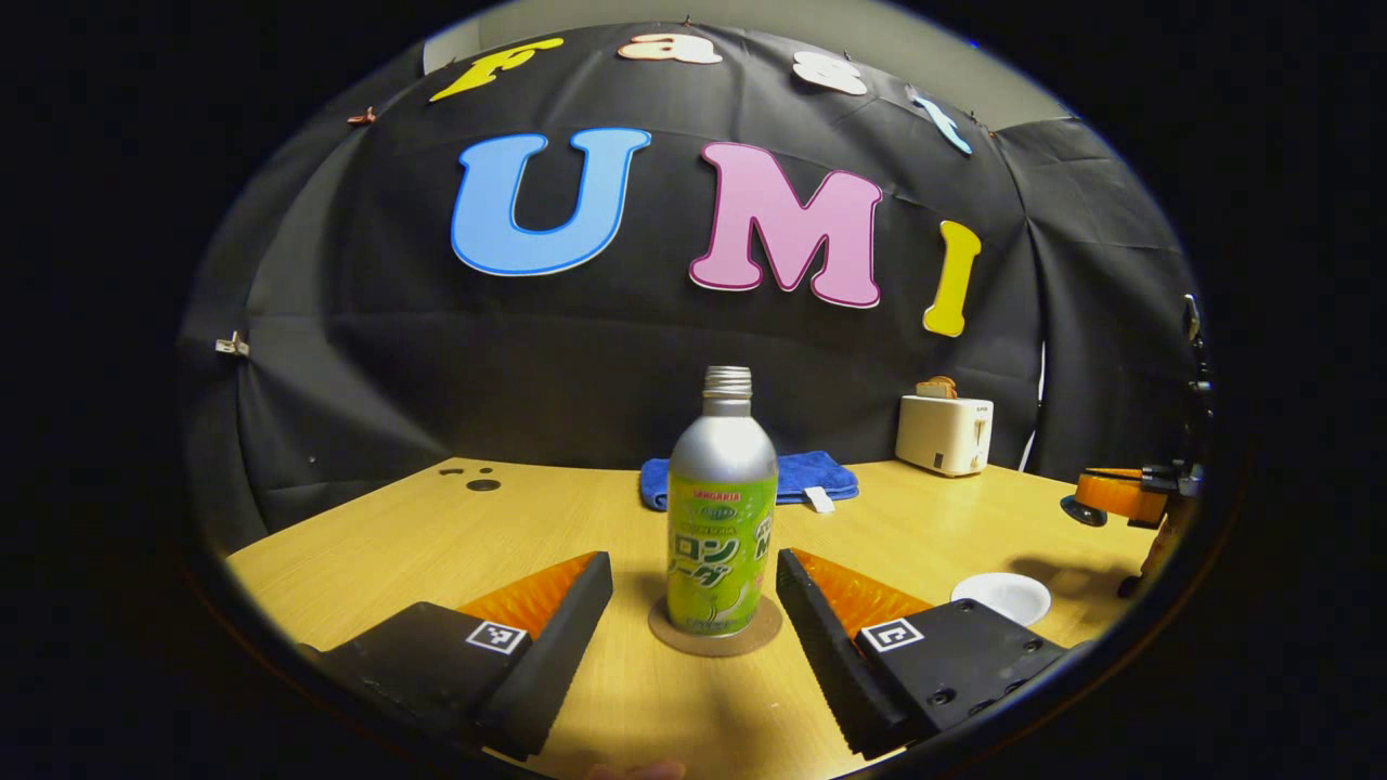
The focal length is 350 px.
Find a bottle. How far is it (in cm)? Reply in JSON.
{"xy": [722, 510], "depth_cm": 15.5}
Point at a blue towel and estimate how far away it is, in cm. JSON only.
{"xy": [803, 478], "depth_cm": 46.8}
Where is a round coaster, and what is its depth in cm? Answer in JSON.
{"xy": [716, 640], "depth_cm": 16.2}
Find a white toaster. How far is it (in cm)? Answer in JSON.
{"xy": [944, 434], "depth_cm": 50.5}
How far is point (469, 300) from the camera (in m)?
0.39
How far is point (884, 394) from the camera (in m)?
0.59
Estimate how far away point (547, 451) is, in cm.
49.0
